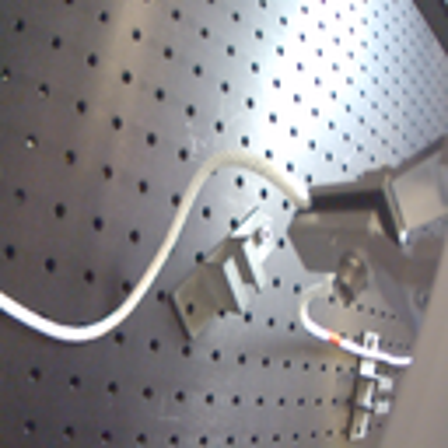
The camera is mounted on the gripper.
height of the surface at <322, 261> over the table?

136 millimeters

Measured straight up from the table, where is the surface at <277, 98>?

0 millimeters

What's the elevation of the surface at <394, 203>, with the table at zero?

161 millimeters

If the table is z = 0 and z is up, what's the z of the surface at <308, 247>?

132 millimeters

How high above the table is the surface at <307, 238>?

132 millimeters

